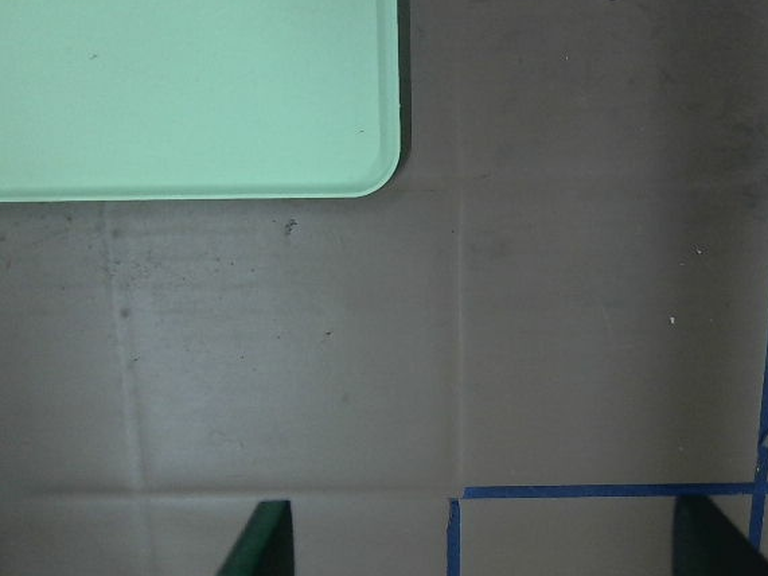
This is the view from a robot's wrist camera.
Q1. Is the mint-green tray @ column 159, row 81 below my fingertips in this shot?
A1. no

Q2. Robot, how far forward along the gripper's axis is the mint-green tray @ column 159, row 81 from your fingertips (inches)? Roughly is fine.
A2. approximately 11 in

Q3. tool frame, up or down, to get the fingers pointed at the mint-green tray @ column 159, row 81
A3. up

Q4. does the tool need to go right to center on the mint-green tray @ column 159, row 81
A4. no

